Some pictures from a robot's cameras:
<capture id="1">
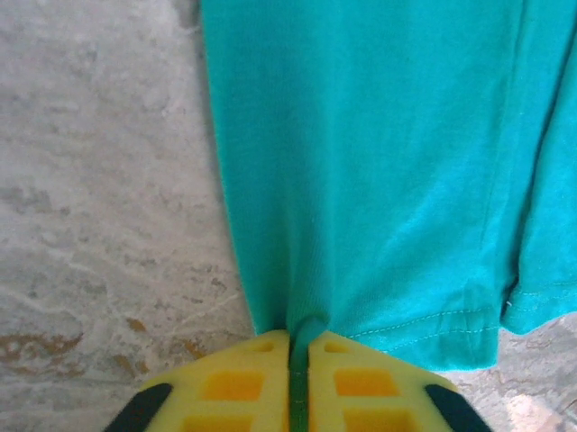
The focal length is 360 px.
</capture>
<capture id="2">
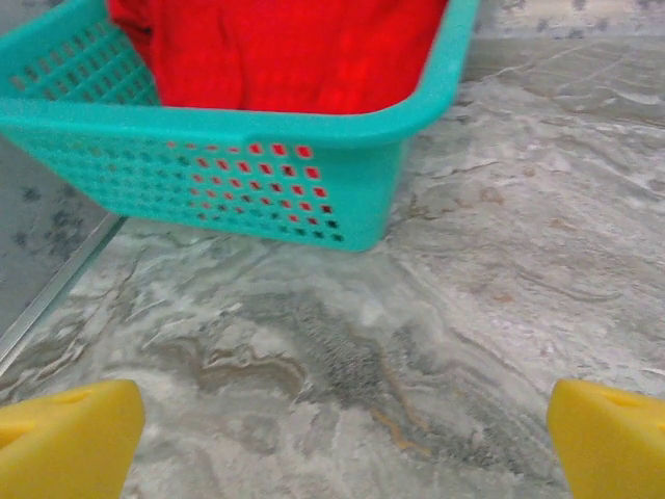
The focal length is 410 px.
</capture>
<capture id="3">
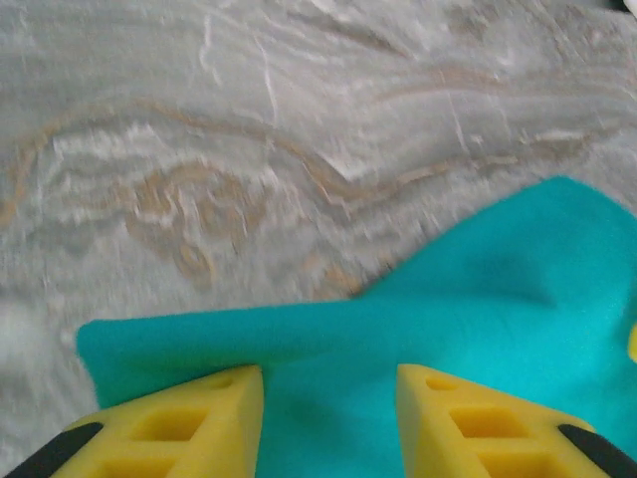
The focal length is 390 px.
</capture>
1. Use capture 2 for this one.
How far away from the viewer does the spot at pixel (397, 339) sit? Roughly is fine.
Somewhere near 19 centimetres.
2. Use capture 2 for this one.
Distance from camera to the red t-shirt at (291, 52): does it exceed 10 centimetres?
yes
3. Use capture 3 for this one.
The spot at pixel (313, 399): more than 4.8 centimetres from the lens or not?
yes
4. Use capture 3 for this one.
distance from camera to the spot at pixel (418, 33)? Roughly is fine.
It's roughly 22 centimetres from the lens.
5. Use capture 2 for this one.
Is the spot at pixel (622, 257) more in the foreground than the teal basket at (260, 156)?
no
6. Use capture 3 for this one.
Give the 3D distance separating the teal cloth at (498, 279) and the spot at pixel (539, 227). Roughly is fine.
Best guess: 5 centimetres.
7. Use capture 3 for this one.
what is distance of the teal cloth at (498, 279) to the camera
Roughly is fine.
It's about 16 centimetres away.
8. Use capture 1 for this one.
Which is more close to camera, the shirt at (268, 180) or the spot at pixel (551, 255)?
Pretty sure it's the shirt at (268, 180).
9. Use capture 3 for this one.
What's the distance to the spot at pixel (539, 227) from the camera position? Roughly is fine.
Roughly 19 centimetres from the viewpoint.
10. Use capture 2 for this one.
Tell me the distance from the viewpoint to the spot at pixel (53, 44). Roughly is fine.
About 25 centimetres.
